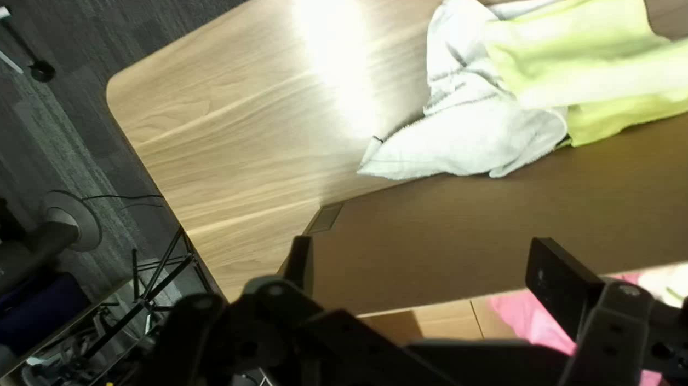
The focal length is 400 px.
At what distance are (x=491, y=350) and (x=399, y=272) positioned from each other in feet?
0.954

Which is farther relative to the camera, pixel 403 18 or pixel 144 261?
pixel 144 261

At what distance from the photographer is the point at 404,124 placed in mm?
536

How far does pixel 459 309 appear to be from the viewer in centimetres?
63.5

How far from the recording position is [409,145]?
0.511m

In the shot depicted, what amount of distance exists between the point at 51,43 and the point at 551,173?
71.83 inches

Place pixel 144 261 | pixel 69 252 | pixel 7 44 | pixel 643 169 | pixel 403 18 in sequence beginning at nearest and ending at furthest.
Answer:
pixel 643 169
pixel 403 18
pixel 7 44
pixel 144 261
pixel 69 252

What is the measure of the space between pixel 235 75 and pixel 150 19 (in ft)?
3.458

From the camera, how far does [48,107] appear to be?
1.692 meters

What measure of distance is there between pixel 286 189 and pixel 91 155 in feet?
4.935

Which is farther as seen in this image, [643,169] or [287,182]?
[287,182]

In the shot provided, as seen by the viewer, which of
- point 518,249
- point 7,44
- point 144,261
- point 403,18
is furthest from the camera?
point 144,261

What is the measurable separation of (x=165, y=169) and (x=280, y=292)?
643mm

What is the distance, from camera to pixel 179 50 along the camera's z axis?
0.580 meters

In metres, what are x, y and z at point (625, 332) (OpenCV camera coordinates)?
(0.063, 0.031, 0.089)

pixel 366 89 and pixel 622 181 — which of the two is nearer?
pixel 622 181

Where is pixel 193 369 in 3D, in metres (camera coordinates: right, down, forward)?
(-0.031, 0.037, 0.084)

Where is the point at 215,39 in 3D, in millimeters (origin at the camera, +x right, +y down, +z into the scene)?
(-179, -214, 558)

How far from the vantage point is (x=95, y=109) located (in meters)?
1.630

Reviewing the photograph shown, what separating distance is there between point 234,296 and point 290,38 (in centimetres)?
49.6

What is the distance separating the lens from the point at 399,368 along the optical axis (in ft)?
0.248

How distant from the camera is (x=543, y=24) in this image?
417 mm

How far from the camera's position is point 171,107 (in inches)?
24.72
